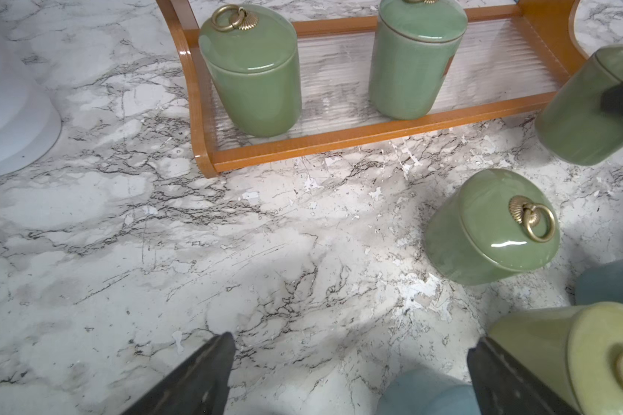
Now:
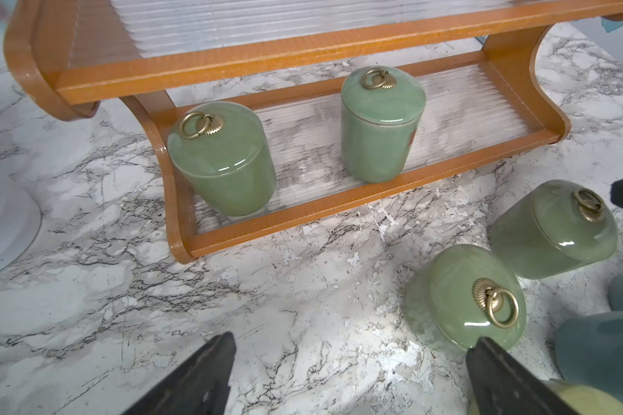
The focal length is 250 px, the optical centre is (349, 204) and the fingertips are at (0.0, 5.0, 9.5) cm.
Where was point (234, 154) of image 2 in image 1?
[265, 57]
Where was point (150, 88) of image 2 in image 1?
out of view
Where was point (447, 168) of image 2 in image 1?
[476, 112]
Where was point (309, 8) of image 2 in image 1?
out of view
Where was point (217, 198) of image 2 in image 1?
[241, 111]
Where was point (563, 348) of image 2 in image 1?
[583, 293]
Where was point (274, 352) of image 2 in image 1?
[294, 270]
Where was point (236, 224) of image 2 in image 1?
[259, 145]
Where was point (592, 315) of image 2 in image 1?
[617, 261]
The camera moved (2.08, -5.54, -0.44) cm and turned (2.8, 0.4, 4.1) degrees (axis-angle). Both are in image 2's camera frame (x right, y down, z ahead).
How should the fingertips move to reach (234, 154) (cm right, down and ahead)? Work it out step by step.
In image 1: (265, 57)
Lens distortion: small
With the camera's turn undone = (265, 57) rotated by (-2.8, -0.4, -4.1) degrees = (256, 79)
Disparity in y = 79 - 154 = -75 px
Pixels from centre = 79 - 204 = -125 px
Depth = (focal length * move down - pixels from centre * move ahead) / disparity = (250 * (-5.54) - (-125) * (-0.44)) / (-75) = (-1385 - 55) / (-75) = -1440 / (-75) = 19.2 cm
Right of the camera: about -8.8 cm
Down from the camera: about -3.6 cm
Offset = (right, down, depth) - fingertips = (-8.8, -3.6, 19.2) - (0.0, 5.0, 9.5) = (-8.8, -8.6, 9.7) cm
Is that point where the fingertips would close? no
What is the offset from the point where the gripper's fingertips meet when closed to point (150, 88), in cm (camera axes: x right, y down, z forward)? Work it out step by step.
In image 1: out of view, so can't triangulate
Depth: about 14.2 cm
Right of the camera: about -11.3 cm
Down from the camera: about -6.2 cm
Offset = (right, down, depth) - fingertips = (-11.3, -6.2, 14.2) - (0.0, 5.0, 9.5) = (-11.3, -11.2, 4.7) cm
Is that point where the fingertips would close? no
